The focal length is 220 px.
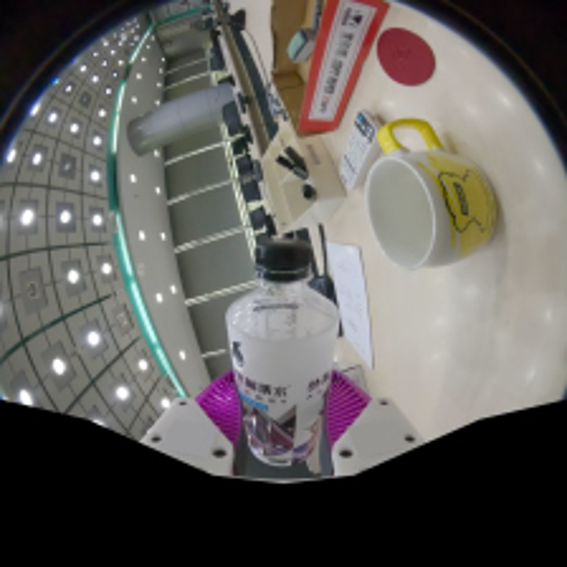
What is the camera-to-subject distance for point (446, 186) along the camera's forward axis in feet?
0.305

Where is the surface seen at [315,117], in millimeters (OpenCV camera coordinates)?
(47, -258, 272)

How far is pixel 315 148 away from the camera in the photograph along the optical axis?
1.255 ft

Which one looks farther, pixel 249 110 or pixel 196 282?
pixel 196 282

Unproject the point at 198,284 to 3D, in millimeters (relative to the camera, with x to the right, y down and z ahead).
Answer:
(-2103, 59, 5125)

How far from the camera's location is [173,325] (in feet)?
13.154

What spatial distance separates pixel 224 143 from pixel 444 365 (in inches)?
260.02

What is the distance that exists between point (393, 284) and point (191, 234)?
5548 mm

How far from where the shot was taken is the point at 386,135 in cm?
11.9

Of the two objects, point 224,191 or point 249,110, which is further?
point 224,191

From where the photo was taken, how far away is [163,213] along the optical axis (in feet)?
15.343

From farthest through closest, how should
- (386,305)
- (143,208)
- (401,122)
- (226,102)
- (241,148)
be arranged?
(241,148)
(143,208)
(226,102)
(386,305)
(401,122)

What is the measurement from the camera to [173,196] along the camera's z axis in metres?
5.036

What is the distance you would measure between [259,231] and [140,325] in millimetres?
3339

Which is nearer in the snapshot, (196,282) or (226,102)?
(226,102)

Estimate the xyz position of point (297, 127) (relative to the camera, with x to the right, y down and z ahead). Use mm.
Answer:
(21, -254, 298)

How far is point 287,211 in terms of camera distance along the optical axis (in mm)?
512

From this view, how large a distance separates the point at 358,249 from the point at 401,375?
0.830 ft

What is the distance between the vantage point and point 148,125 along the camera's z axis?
282.6 cm

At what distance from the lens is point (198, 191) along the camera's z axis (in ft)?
16.709

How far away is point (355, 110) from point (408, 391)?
46.3 centimetres

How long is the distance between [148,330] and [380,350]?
12.349 ft

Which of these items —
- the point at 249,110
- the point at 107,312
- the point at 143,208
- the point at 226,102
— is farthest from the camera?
the point at 143,208
